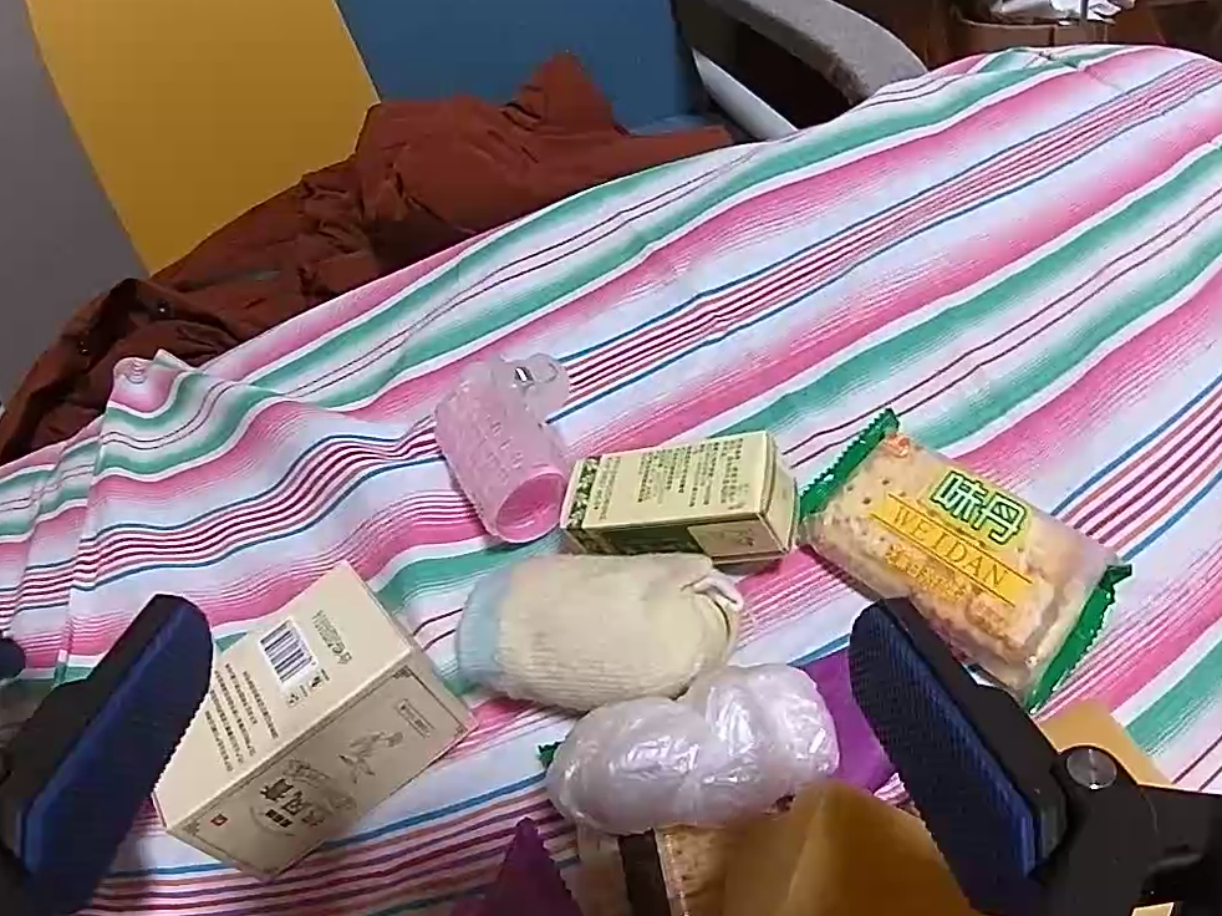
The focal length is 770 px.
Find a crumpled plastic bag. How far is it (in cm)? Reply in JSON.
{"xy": [694, 749], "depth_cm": 14.4}
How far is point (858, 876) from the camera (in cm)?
9.6
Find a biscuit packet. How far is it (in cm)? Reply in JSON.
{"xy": [962, 563], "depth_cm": 18.4}
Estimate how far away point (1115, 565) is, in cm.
16.5
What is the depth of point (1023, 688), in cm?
15.9
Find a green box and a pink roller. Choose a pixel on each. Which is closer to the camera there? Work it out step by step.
Green box: at (682, 500), depth ≈ 21.5 cm
Pink roller: at (502, 457), depth ≈ 25.7 cm
Depths: 21.5 < 25.7
Answer: green box
